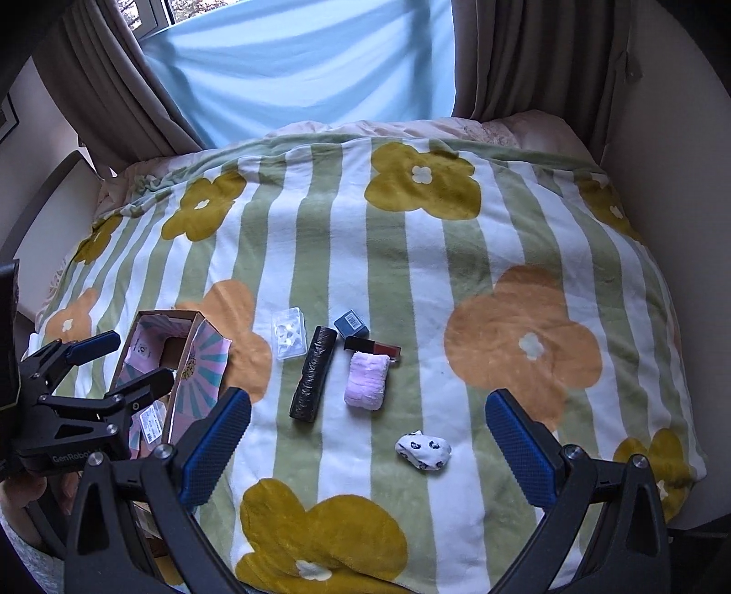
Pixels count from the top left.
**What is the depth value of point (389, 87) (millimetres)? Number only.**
765

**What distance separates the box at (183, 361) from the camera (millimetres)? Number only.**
334

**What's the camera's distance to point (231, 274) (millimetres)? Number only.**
521

